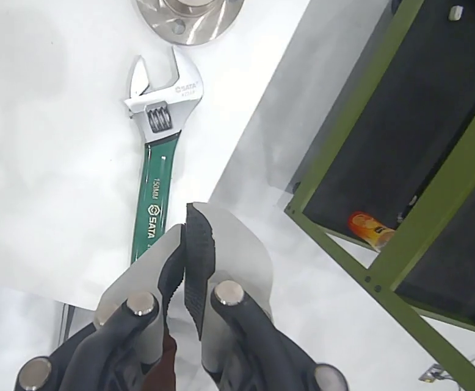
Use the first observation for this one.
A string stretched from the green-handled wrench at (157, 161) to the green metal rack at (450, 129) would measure 92.5 centimetres.
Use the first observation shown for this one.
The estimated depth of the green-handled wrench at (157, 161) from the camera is 17.1 centimetres.
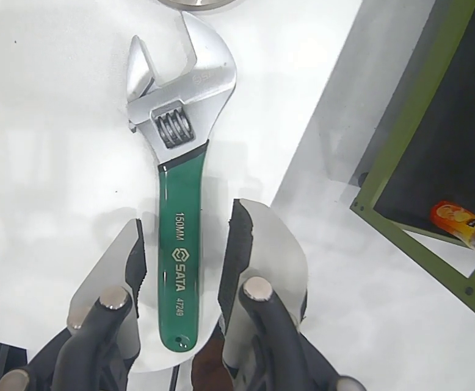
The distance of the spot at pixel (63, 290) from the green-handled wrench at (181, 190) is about 8.7 centimetres.
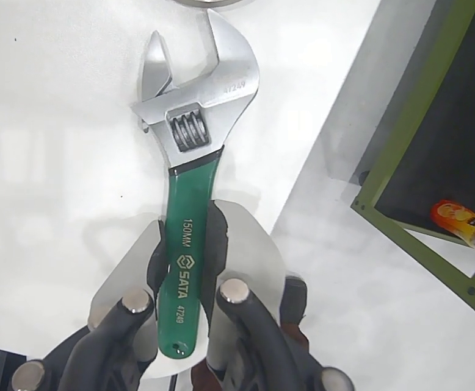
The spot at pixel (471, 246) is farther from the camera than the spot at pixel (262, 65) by 54.5 centimetres.
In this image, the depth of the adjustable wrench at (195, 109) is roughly 10.3 centimetres.
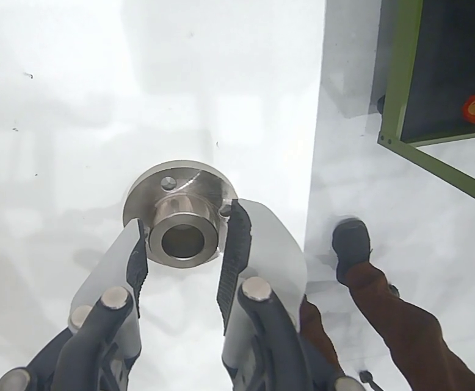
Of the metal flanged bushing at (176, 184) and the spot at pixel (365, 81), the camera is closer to the metal flanged bushing at (176, 184).
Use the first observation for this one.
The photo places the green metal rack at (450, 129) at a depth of 85.4 centimetres.
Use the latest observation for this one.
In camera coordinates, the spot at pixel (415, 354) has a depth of 68.5 centimetres.
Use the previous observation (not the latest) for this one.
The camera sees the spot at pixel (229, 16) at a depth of 10.1 centimetres.
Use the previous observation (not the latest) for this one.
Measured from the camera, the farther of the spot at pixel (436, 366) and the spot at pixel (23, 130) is the spot at pixel (436, 366).
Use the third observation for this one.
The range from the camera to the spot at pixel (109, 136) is 10.9 centimetres.
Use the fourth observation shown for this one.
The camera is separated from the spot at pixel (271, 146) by 13.1 centimetres.
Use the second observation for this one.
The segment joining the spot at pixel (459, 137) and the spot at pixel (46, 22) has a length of 80.2 centimetres.
